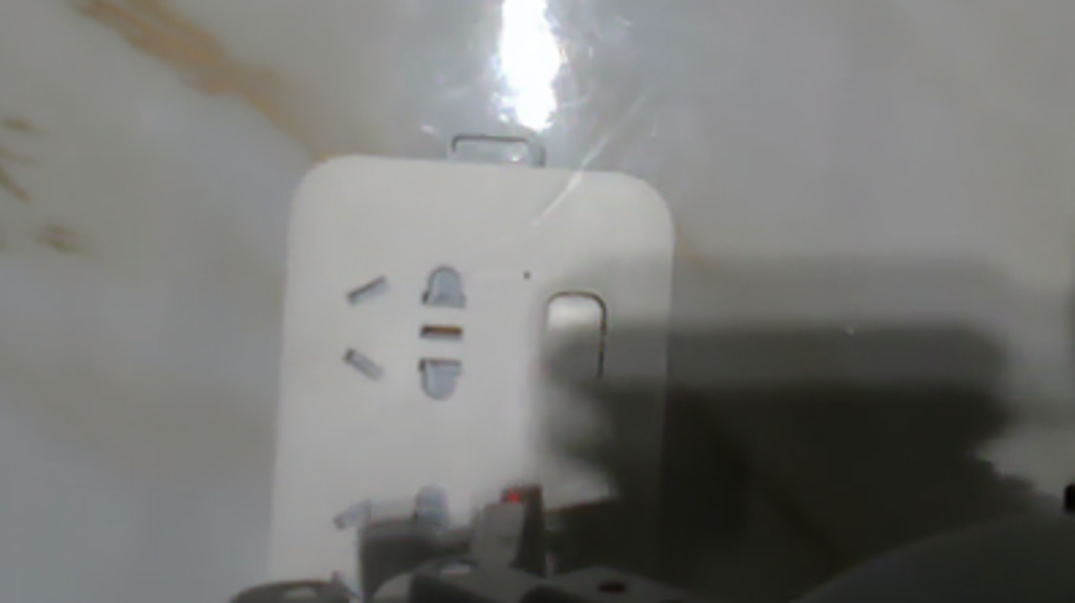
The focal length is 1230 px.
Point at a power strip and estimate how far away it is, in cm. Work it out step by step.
Pixel: (473, 268)
Edge pixels: (282, 365), (661, 389)
Size in the image = √((661 - 282)² + (389 - 365)²) = 380 px
Actual size ≈ 7.2 cm
Depth = focal length × actual size / size in the image = 1230 × 7.2 / 380 = 23.3 cm
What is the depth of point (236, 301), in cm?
26.1
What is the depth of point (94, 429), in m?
0.261
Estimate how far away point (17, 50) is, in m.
0.258
